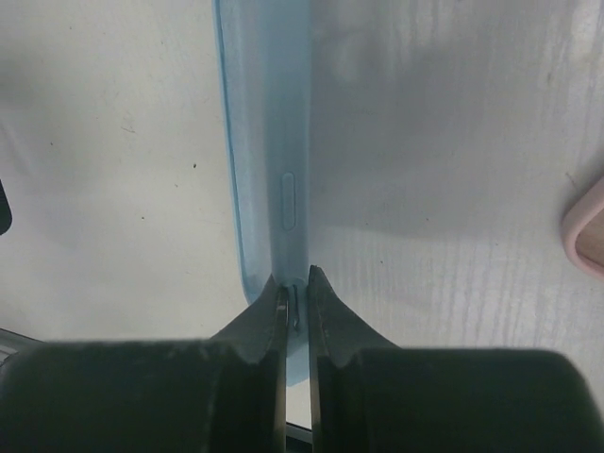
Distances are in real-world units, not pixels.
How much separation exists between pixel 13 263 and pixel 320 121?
1.123ft

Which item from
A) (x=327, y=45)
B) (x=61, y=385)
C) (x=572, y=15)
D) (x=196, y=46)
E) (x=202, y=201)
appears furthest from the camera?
(x=202, y=201)

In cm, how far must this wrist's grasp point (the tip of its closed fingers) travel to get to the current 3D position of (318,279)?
2.3

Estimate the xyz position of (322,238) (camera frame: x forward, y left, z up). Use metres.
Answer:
(0.178, -0.009, -0.003)

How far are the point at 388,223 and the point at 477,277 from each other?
0.043 metres

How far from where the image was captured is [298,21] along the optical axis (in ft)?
0.430

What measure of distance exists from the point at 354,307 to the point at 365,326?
106mm

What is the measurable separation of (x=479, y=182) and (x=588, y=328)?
0.076 metres

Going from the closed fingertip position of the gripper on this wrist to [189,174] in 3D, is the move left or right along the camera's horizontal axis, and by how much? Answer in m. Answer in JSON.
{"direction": "left", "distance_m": 0.058}

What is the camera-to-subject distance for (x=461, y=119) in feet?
0.415

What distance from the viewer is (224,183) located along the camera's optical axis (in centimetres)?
18.5

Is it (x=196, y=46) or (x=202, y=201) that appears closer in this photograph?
(x=196, y=46)

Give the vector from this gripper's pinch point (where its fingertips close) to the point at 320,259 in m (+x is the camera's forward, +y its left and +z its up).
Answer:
(0.035, -0.010, 0.004)

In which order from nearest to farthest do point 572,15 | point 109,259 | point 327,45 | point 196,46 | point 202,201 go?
point 572,15 → point 327,45 → point 196,46 → point 202,201 → point 109,259

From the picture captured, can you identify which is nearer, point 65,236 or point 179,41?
point 179,41

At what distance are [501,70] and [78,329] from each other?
15.59 inches

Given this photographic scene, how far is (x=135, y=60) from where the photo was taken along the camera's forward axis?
0.556 feet

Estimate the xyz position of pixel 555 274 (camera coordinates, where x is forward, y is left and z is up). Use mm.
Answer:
(140, -97, -16)

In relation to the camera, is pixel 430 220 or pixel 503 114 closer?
pixel 503 114

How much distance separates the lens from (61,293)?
1.075ft

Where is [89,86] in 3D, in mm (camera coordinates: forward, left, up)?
(189, 111, 75)

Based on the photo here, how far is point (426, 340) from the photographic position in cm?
18.3

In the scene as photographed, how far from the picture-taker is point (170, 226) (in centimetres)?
21.8

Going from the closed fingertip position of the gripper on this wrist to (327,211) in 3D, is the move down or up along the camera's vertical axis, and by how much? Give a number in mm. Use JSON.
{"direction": "up", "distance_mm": 27}

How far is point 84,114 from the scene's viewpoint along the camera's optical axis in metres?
0.201

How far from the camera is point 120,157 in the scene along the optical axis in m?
0.206

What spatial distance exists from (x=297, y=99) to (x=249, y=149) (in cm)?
3.4
